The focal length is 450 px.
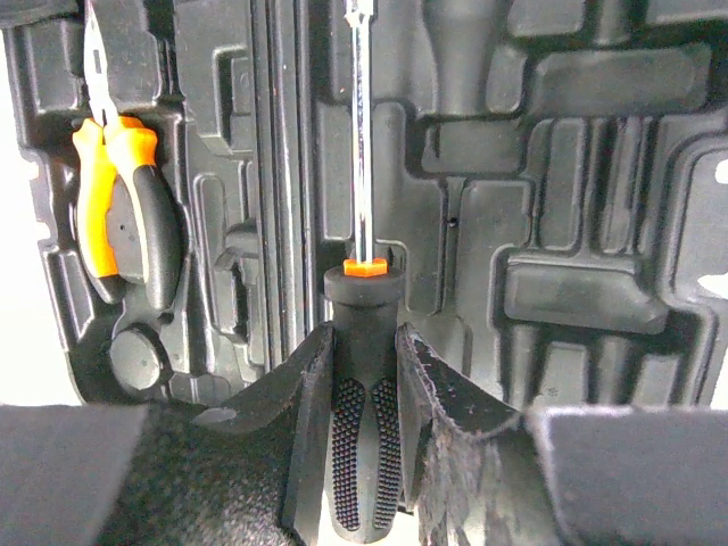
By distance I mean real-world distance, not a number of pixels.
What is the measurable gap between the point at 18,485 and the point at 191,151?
189 mm

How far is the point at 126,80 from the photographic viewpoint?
0.195 meters

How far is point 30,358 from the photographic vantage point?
31.2 cm

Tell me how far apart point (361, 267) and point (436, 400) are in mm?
58

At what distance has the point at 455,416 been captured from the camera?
0.073 m

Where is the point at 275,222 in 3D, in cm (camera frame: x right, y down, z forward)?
(-3.7, -2.3, 18.1)

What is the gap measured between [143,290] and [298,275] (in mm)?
99

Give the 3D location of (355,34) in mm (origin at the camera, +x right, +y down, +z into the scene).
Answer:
(-3, -67, 122)

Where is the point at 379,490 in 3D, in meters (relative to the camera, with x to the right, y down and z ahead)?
(0.003, 0.064, 0.133)

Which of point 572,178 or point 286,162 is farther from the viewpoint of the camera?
point 286,162

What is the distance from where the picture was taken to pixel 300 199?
6.92 inches

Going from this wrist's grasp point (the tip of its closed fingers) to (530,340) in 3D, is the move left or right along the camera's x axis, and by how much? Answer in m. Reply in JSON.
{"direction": "right", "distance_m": 0.059}

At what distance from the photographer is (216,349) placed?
0.738 ft

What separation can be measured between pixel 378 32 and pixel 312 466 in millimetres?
145

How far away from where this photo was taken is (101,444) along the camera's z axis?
0.105 ft

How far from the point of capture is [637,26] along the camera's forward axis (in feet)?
0.417

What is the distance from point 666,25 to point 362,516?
0.548ft

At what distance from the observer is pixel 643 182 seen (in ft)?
0.434

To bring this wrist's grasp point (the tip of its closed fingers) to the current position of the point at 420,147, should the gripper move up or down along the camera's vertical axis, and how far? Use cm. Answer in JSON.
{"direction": "up", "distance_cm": 6.6}

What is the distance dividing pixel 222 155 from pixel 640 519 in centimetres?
19.4

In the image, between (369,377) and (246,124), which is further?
(246,124)

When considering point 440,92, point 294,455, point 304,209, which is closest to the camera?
point 294,455

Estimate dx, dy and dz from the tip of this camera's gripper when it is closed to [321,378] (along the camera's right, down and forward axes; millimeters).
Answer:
(-10, 5, -44)

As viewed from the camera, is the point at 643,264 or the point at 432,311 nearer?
the point at 643,264

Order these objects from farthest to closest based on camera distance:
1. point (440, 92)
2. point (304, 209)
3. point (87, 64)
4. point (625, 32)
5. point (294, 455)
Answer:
point (87, 64) > point (304, 209) > point (440, 92) > point (625, 32) > point (294, 455)

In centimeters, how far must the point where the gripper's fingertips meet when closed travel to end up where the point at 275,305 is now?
5.9

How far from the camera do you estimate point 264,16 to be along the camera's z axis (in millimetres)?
161
